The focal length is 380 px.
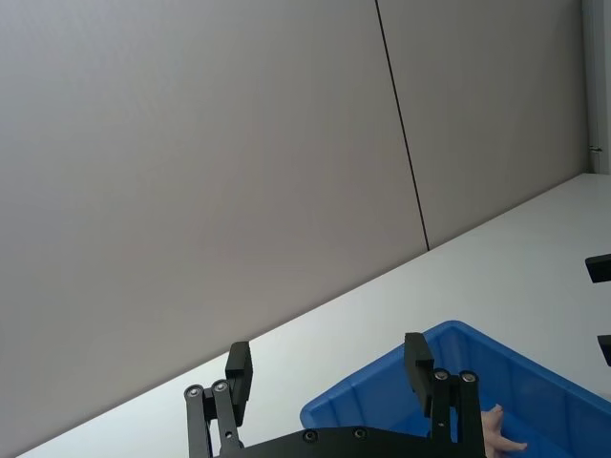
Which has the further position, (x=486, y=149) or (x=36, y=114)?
(x=486, y=149)

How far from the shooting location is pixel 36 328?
0.490 metres

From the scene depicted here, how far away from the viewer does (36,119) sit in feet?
1.433

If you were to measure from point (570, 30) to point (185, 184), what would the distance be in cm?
78.6

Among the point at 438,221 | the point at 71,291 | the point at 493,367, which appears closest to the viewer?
the point at 493,367

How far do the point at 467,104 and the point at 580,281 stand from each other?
352mm

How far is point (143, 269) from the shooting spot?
52.5 centimetres

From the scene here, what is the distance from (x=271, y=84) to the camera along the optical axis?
1.718 feet

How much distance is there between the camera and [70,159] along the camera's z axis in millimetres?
460

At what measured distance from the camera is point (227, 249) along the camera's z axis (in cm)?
56.4

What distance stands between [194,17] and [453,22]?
16.68 inches

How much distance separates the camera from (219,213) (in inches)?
21.54

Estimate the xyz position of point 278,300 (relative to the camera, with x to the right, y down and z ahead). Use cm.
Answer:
(-4.3, 11.3, 61.5)

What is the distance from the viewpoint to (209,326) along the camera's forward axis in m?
0.576

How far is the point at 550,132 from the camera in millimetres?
775

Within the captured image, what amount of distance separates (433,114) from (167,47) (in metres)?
0.436

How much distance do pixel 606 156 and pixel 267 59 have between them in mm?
739

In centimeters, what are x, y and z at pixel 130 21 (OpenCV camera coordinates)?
(-21.1, -25.4, 45.0)

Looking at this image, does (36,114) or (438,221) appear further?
(438,221)

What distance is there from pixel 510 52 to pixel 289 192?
1.620 ft

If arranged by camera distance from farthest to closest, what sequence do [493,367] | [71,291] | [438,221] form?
[438,221] → [71,291] → [493,367]

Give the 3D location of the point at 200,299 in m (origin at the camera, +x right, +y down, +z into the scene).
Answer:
(-0.157, 0.102, 0.563)

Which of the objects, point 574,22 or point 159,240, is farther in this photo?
point 574,22
